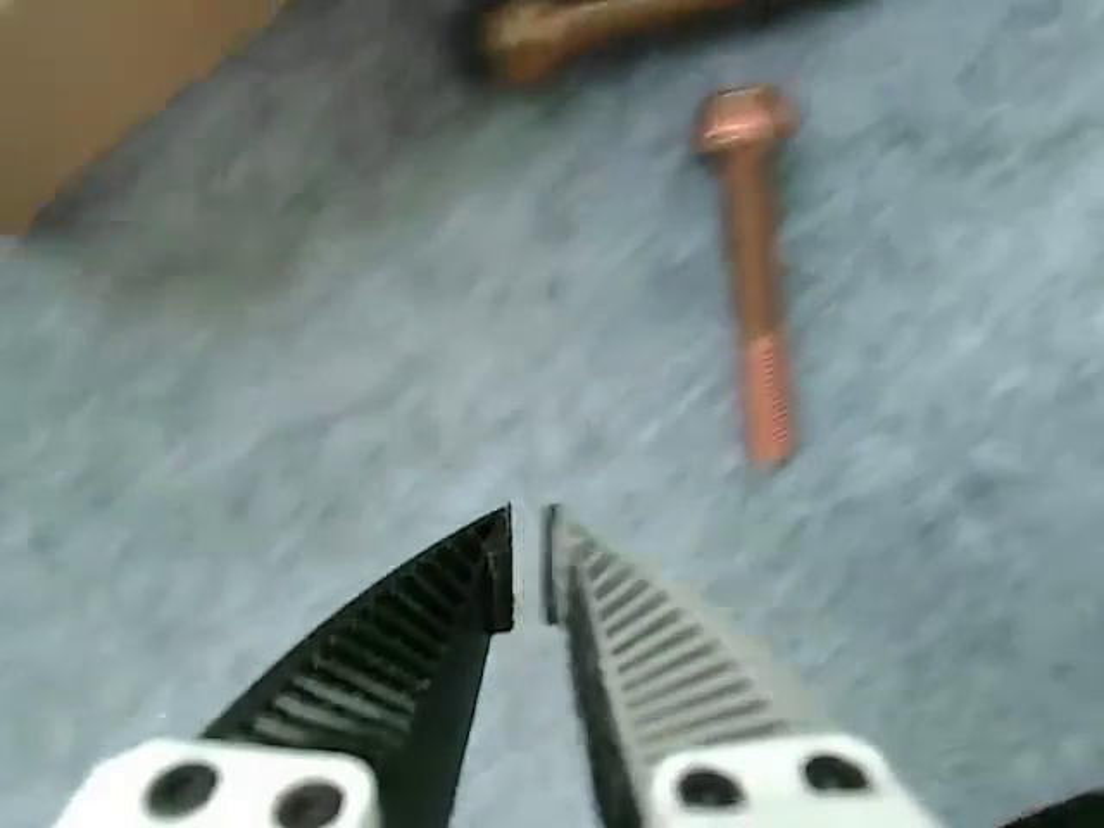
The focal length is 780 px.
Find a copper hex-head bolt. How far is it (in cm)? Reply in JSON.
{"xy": [749, 119], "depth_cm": 13.8}
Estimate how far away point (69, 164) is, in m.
0.154
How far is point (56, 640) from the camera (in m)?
0.196
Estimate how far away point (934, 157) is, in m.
0.151
